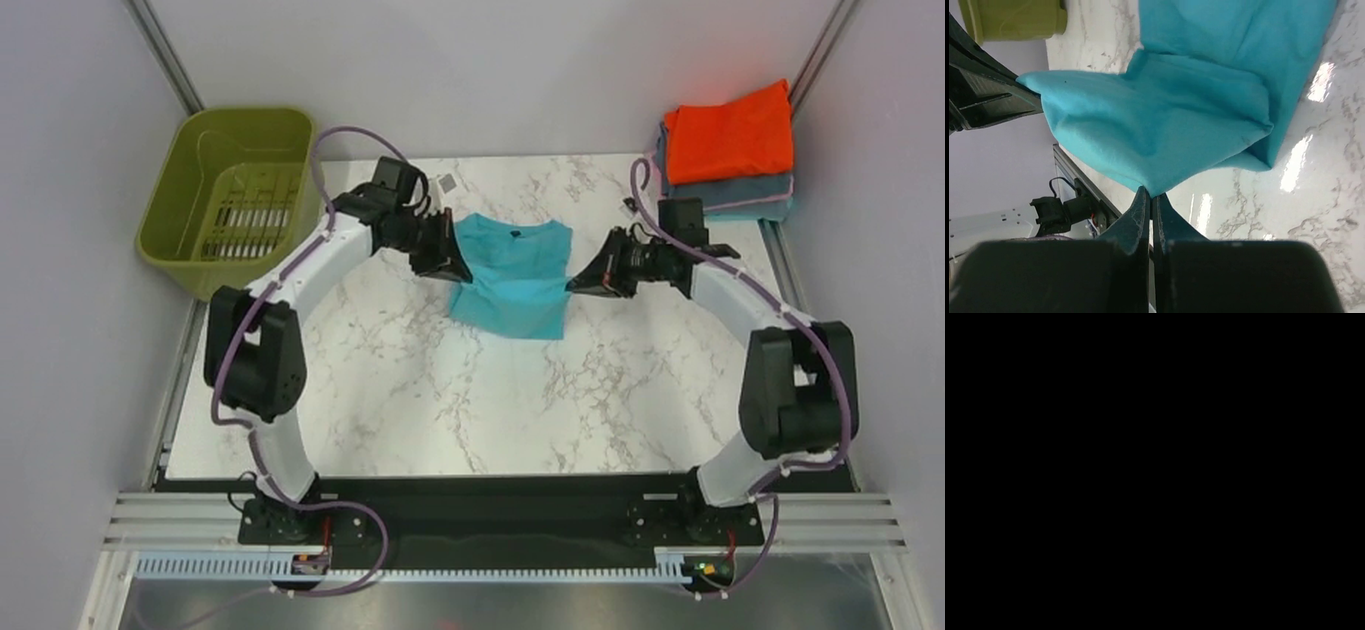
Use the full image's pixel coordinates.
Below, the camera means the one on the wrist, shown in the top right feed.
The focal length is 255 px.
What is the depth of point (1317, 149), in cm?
19.8
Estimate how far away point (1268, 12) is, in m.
0.189
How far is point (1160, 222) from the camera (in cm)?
9.2
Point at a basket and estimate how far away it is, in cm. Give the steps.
Pixel: (1010, 18)
Endpoints: (965, 22), (1067, 22)
Size in the image = 1067 - 965 = 102 px
Real size ≈ 19.9 cm
Depth = focal length × real size / size in the image = 255 × 19.9 / 102 = 49.8 cm
